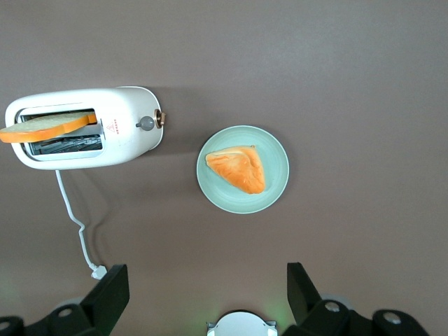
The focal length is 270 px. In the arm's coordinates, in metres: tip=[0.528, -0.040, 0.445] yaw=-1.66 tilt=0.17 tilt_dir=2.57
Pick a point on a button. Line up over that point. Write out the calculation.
Button: at (145, 122)
Going straight down, the gripper lands at: (239, 136)
Error right in the picture: about -0.147 m
Error up in the picture: about 0.047 m
Picture right, in the arm's axes = (cos(yaw), sin(yaw)) = (cos(-1.66), sin(-1.66)) = (-0.089, -0.996)
Picture up, in the arm's axes = (-sin(yaw), cos(yaw)) = (0.996, -0.089)
Move = error right * picture right + error up * picture up = -0.147 * (-0.089, -0.996) + 0.047 * (0.996, -0.089) = (0.060, 0.142) m
New position = tip + move = (0.528, -0.040) + (0.060, 0.142) = (0.588, 0.102) m
Length of the move = sqrt(0.060^2 + 0.142^2) = 0.154 m
Lined up to begin with (within 0.02 m)? 0.154 >= 0.02, so no
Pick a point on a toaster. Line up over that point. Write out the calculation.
Toaster: at (129, 134)
Going straight down, the gripper lands at: (239, 136)
Error right in the picture: about -0.170 m
Error up in the picture: about 0.031 m
Picture right, in the arm's axes = (cos(yaw), sin(yaw)) = (cos(-1.66), sin(-1.66)) = (-0.089, -0.996)
Picture up, in the arm's axes = (-sin(yaw), cos(yaw)) = (0.996, -0.089)
Move = error right * picture right + error up * picture up = -0.170 * (-0.089, -0.996) + 0.031 * (0.996, -0.089) = (0.046, 0.167) m
New position = tip + move = (0.528, -0.040) + (0.046, 0.167) = (0.574, 0.127) m
Length of the move = sqrt(0.046^2 + 0.167^2) = 0.173 m
Lined up to begin with (within 0.02 m)? 0.173 >= 0.02, so no
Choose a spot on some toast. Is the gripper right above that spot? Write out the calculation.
Toast: at (45, 125)
Going straight down, the gripper lands at: (239, 136)
Error right in the picture: about -0.278 m
Error up in the picture: about 0.050 m
Picture right, in the arm's axes = (cos(yaw), sin(yaw)) = (cos(-1.66), sin(-1.66)) = (-0.089, -0.996)
Picture up, in the arm's axes = (-sin(yaw), cos(yaw)) = (0.996, -0.089)
Move = error right * picture right + error up * picture up = -0.278 * (-0.089, -0.996) + 0.050 * (0.996, -0.089) = (0.075, 0.272) m
New position = tip + move = (0.528, -0.040) + (0.075, 0.272) = (0.603, 0.232) m
Length of the move = sqrt(0.075^2 + 0.272^2) = 0.282 m
Lined up (within 0.02 m)? 0.282 >= 0.02, so no
